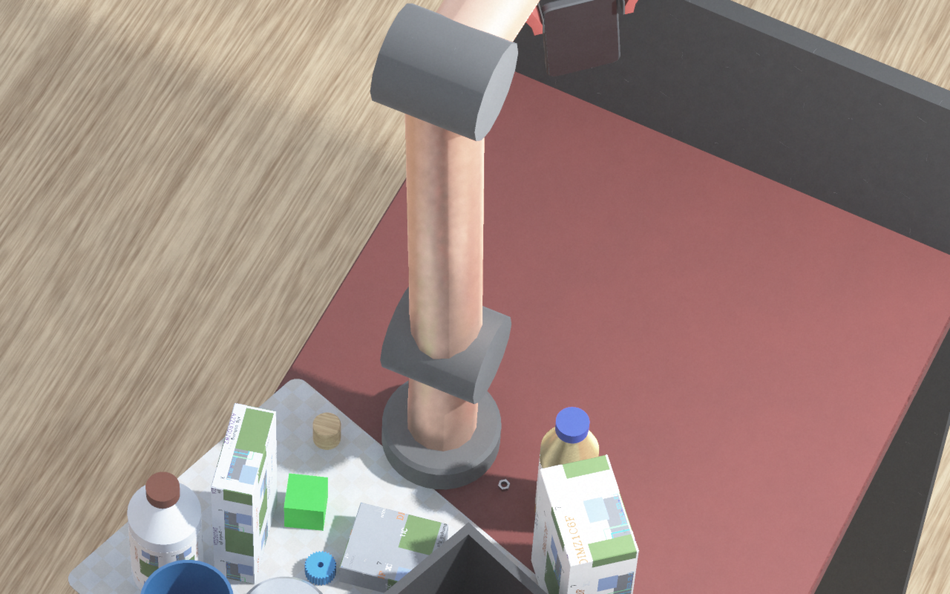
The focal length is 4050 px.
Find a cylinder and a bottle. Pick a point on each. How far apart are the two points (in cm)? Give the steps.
Cylinder: pixel (326, 431), depth ≈ 372.5 cm
Bottle: pixel (163, 526), depth ≈ 355.9 cm
Offset in the image plane ≈ 15.8 cm
Depth offset = 372.5 − 355.9 = 16.6 cm
Distance = √(offset in the image plane² + depth offset²) = √(15.8² + 16.6²) = 22.9 cm
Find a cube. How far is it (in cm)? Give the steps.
Location: (306, 502)
Opposite edges: (303, 528), (308, 475)
Size in pixels = √((308 − 303)² + (528 − 475)²) = 53 px
Real size ≈ 4.8 cm
Distance from the camera = focal length × real size ÷ size in pixels = 4050 × 4.8 ÷ 53 = 366.8 cm
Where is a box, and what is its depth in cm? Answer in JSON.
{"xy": [244, 492], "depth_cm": 352.9}
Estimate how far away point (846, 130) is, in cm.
380.2
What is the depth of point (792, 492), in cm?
373.9
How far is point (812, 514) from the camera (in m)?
3.727
